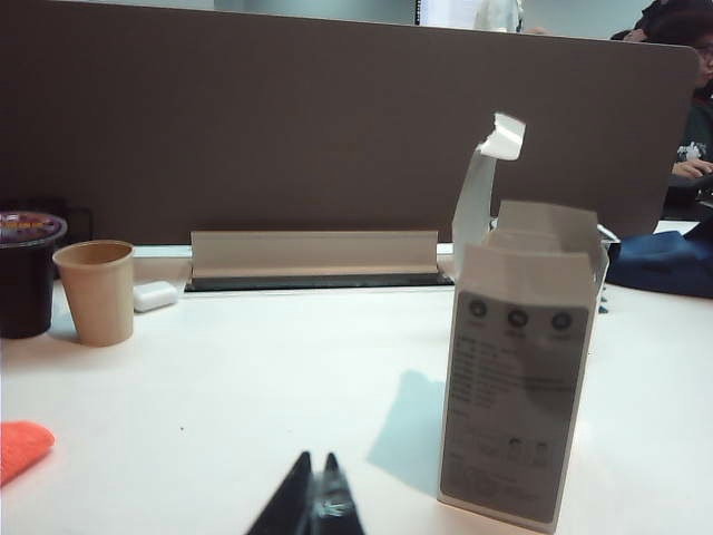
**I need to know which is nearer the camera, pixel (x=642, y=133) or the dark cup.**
the dark cup

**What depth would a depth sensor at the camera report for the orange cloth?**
359 millimetres

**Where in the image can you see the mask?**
no mask in this image

